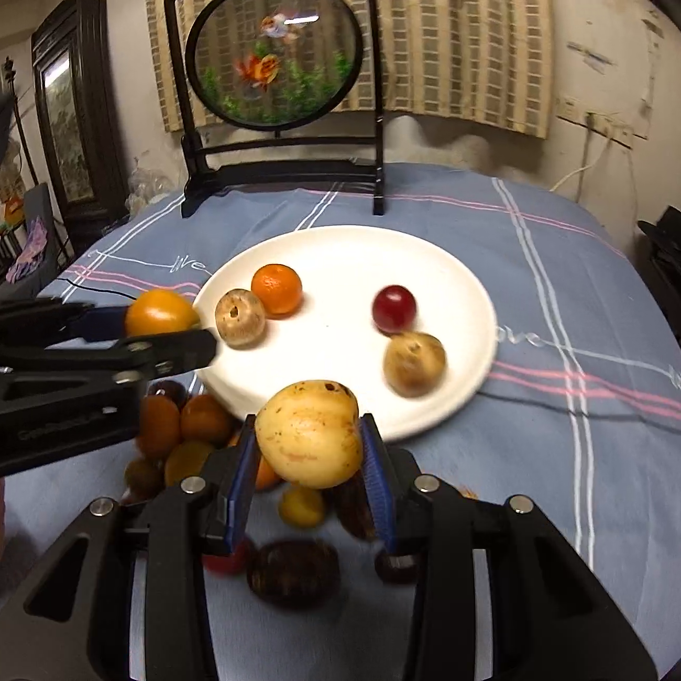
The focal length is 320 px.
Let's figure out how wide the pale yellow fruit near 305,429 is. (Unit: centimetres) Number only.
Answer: 3.2
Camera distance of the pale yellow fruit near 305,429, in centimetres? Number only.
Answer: 9.2
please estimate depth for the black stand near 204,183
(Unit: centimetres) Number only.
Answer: 53.9
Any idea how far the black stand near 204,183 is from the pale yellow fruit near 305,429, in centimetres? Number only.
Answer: 59.2
